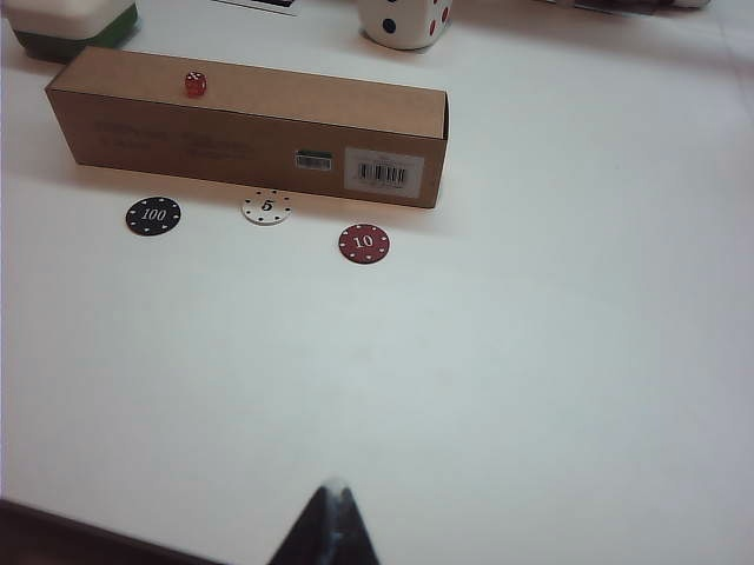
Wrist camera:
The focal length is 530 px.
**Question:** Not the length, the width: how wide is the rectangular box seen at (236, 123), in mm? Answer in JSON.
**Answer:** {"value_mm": 91}

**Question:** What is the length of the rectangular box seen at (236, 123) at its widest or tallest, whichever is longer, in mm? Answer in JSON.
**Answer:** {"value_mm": 292}

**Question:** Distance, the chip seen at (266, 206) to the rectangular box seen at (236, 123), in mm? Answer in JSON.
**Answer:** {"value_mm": 65}

